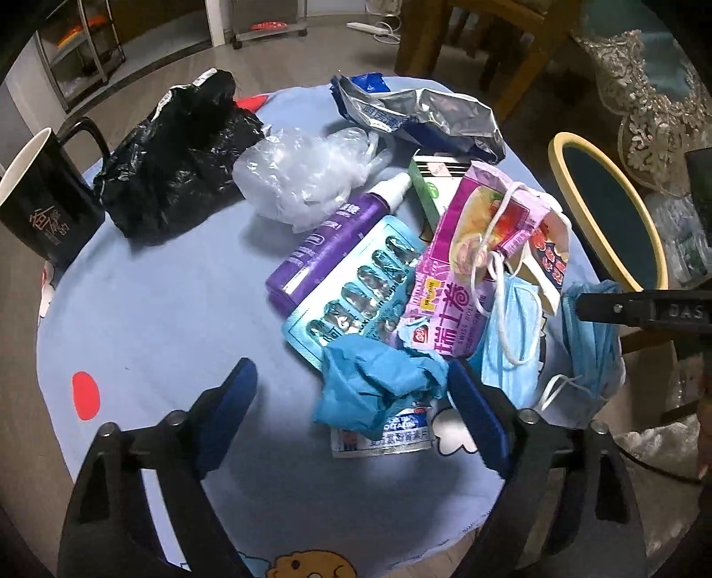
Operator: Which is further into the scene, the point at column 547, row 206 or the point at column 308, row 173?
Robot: the point at column 308, row 173
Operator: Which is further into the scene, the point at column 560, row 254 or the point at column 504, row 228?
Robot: the point at column 560, row 254
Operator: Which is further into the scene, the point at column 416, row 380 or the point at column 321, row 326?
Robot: the point at column 321, row 326
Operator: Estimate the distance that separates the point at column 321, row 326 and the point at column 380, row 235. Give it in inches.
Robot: 2.4 in
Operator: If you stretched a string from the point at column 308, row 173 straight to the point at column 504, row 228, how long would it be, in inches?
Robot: 4.4 in
